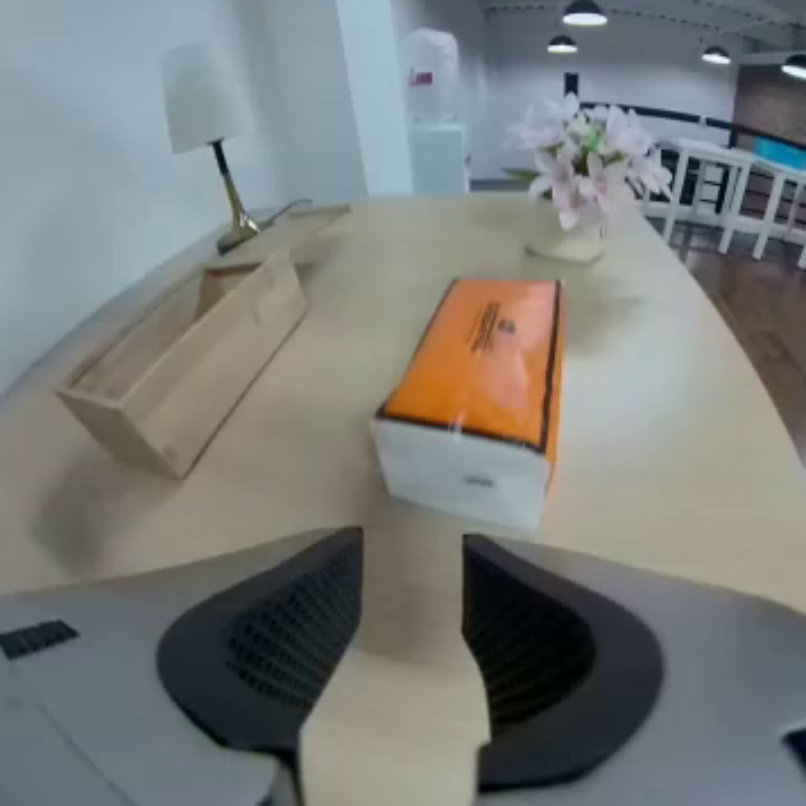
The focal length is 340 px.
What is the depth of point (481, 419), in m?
0.152
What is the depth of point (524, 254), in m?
0.444
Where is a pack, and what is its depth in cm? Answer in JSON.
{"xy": [481, 367], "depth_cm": 17.6}
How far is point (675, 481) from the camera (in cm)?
18.4
